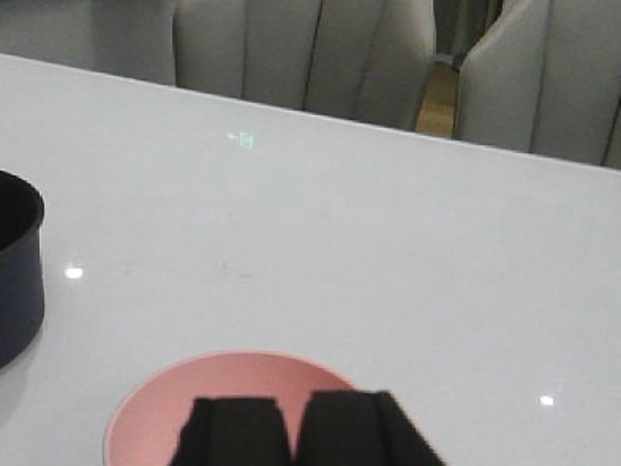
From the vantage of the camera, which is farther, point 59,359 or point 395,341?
point 395,341

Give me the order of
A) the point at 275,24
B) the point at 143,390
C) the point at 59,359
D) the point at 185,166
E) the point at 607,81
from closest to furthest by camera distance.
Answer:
1. the point at 143,390
2. the point at 59,359
3. the point at 185,166
4. the point at 607,81
5. the point at 275,24

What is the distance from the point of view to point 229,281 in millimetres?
599

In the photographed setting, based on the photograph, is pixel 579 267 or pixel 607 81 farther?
pixel 607 81

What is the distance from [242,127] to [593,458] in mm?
566

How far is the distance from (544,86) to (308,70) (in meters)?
0.426

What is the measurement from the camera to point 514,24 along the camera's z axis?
4.064 ft

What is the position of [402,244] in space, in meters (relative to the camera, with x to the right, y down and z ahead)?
(0.079, 0.010, 0.678)

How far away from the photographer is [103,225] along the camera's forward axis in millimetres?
662

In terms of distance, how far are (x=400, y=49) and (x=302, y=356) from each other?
34.79 inches

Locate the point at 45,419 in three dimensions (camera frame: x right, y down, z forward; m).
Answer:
(-0.154, 0.108, 0.446)

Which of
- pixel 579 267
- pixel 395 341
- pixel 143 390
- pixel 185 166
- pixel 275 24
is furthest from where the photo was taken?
pixel 275 24

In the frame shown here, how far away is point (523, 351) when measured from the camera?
55.1 cm

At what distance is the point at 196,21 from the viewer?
54.59 inches

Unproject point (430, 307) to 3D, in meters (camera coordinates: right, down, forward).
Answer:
(0.090, 0.056, 0.591)

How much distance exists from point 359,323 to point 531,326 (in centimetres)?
12.7

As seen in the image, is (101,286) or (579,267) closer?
(101,286)

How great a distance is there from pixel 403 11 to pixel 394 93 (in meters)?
0.135

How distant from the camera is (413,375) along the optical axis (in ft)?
1.687

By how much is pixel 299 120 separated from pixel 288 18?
56.4cm

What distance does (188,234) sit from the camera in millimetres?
661

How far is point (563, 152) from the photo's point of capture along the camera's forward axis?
51.29 inches

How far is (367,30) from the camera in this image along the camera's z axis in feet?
4.508
